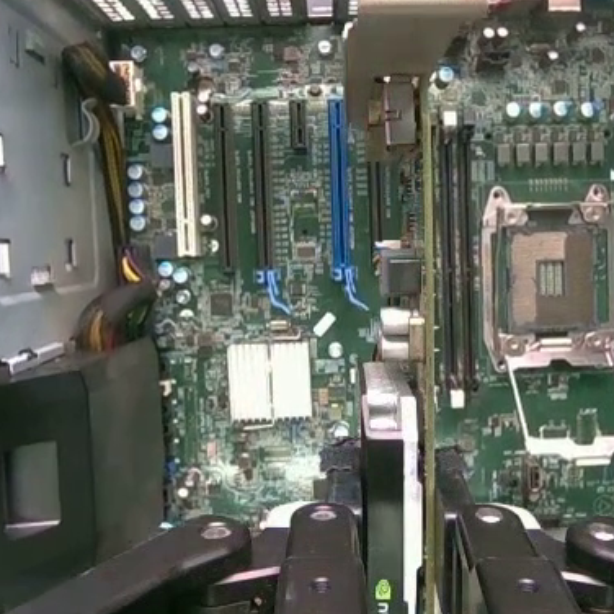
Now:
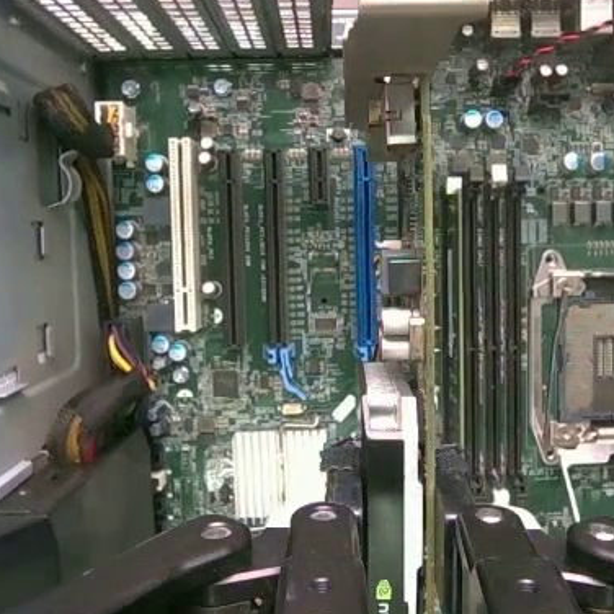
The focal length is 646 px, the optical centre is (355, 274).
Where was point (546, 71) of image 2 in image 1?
[489, 33]
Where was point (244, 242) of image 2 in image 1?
[235, 182]
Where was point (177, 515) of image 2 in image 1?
[181, 419]
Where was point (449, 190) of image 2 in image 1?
hidden
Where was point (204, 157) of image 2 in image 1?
[202, 109]
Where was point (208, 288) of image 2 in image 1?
[205, 220]
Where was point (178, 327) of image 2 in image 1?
[181, 253]
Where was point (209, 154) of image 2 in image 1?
[206, 107]
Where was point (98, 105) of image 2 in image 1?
[112, 64]
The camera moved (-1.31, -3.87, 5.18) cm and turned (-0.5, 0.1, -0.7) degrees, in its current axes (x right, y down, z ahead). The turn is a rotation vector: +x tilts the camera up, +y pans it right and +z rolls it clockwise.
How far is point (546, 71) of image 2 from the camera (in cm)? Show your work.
Match in image 1: (489, 33)
Lens distortion: small
With the camera's turn undone = (489, 33) rotated by (0.5, -0.1, 0.7) degrees = (491, 28)
Shift in x = 491 − 546 = -55 px
Pixels from centre = 491 − 355 = 136 px
Depth = (focal length × move right − pixels from centre × move ahead) / shift = (646 × (-1.31) − 136 × 5.18) / (-55) = (-846.26 − 704.48) / (-55) = -1550.74 / (-55) = 28.2 cm
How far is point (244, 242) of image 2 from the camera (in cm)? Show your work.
Match in image 1: (235, 182)
Lens distortion: small
With the camera's turn undone = (235, 182) rotated by (0.5, -0.1, 0.7) degrees = (235, 175)
Shift in y = 175 − 242 = -67 px
Pixels from centre = 175 − 274 = -99 px
Depth = (focal length × move down − pixels from centre × move ahead) / shift = (646 × (-3.87) − (-99) × 5.18) / (-67) = (-2500.02 − (-512.82)) / (-67) = -1987.2 / (-67) = 29.7 cm
